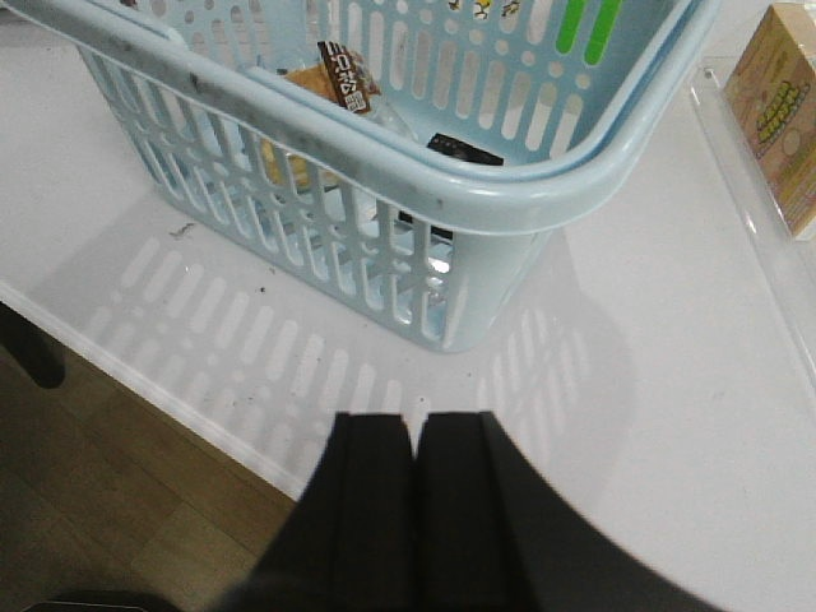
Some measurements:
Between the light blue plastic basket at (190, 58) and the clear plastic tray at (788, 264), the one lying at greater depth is the clear plastic tray.
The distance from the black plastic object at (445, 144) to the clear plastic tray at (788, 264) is 9.9 in.
